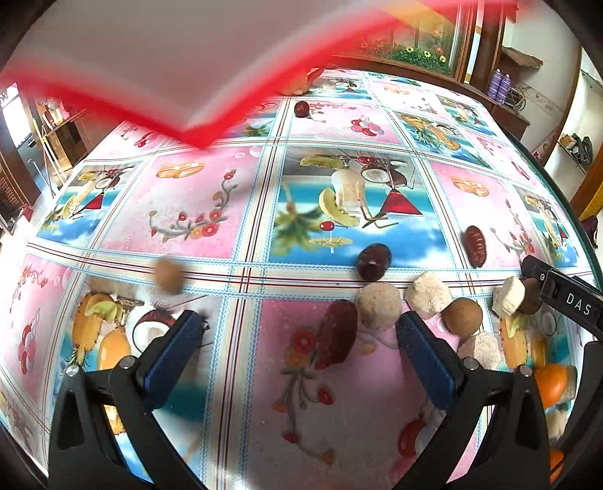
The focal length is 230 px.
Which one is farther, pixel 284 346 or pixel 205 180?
pixel 205 180

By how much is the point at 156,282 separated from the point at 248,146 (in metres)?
0.15

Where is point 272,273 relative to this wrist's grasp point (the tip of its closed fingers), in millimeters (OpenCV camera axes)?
(-14, -21, -1)

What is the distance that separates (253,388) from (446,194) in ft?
0.68

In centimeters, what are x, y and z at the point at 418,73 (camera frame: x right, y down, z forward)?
(63.5, -93.1, 84.7)

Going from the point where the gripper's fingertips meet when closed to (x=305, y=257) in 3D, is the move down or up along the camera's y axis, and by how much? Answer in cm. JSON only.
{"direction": "up", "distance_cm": 2.9}

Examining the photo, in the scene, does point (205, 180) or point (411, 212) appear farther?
point (205, 180)

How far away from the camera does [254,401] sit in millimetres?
88

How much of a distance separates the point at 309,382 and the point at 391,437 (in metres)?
0.05

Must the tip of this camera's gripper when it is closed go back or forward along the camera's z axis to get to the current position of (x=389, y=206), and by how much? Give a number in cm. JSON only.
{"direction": "forward", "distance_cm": 3.1}

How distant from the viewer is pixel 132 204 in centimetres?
16.6

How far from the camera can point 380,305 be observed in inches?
4.08

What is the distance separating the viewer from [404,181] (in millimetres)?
180

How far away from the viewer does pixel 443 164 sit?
20.3 centimetres

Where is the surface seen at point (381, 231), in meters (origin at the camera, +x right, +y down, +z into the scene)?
(0.055, -0.012, 0.148)

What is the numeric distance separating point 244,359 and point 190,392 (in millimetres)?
33

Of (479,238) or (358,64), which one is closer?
(479,238)

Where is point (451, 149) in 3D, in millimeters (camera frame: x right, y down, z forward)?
(194, -126, 228)

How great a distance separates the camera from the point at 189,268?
0.425 ft

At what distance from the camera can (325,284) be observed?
0.410 feet

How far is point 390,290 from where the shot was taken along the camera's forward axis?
108 mm

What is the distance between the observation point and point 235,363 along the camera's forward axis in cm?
9.9

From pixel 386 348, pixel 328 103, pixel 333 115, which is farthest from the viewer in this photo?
pixel 328 103

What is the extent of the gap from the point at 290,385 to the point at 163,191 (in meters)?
0.18

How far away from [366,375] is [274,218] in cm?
11.0

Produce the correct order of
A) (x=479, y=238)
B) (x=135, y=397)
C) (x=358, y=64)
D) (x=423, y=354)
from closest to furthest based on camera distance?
(x=135, y=397) → (x=423, y=354) → (x=479, y=238) → (x=358, y=64)

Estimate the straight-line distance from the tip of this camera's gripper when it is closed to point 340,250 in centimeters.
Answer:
4.3
